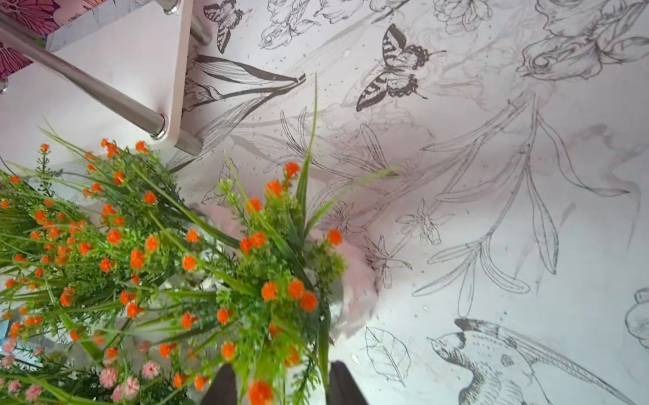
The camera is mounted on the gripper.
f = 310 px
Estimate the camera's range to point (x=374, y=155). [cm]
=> 31.7 cm
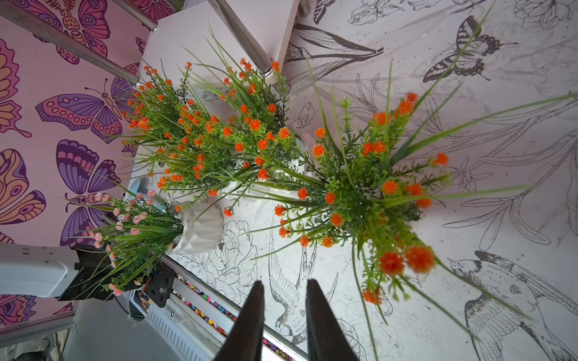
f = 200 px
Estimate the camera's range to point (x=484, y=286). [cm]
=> 20.9 cm
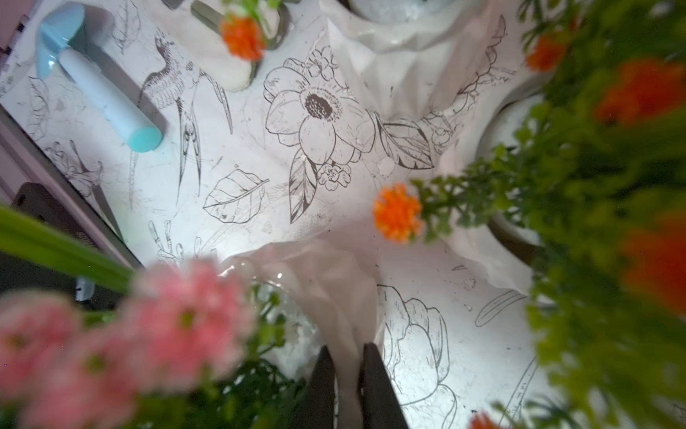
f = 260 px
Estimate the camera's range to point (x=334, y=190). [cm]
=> 19.1 cm
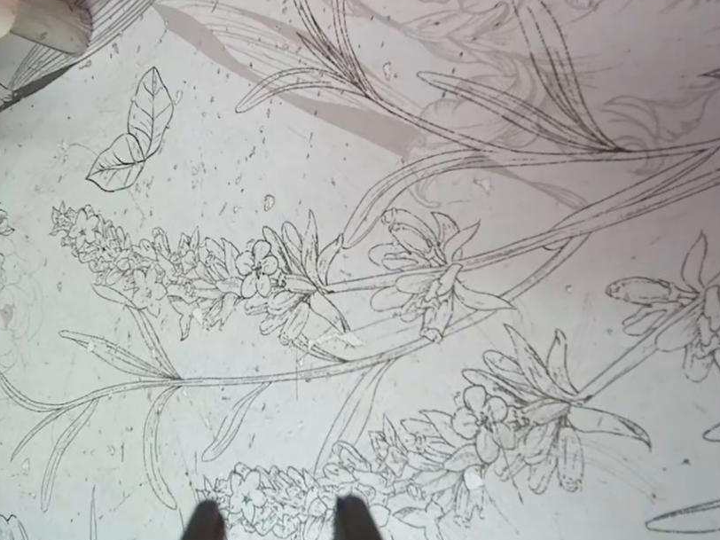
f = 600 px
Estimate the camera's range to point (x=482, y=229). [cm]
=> 21.3 cm
